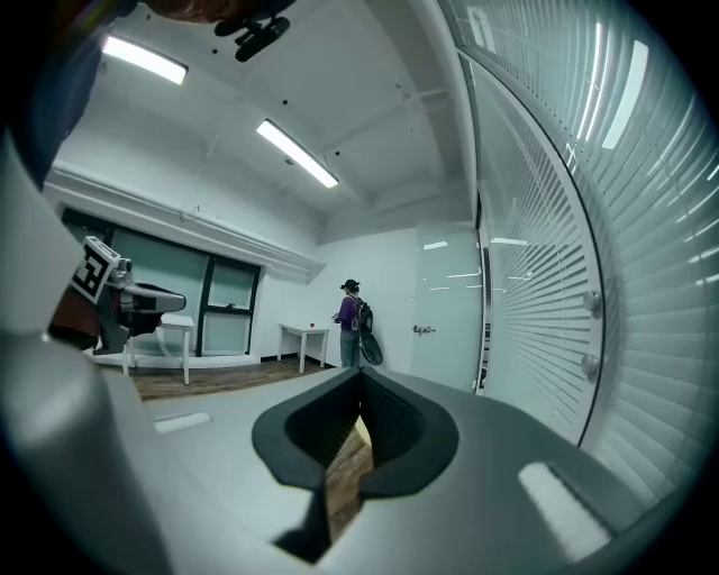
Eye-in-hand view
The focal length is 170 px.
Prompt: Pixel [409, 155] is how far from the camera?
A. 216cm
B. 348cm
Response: A. 216cm

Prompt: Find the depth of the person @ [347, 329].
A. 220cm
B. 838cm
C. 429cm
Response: A. 220cm

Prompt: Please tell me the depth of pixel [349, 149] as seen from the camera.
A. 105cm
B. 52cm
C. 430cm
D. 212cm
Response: D. 212cm

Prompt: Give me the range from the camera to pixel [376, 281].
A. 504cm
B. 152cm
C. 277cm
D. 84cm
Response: C. 277cm

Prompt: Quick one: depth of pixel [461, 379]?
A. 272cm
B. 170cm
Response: B. 170cm

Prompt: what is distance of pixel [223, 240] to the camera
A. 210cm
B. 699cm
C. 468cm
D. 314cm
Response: A. 210cm

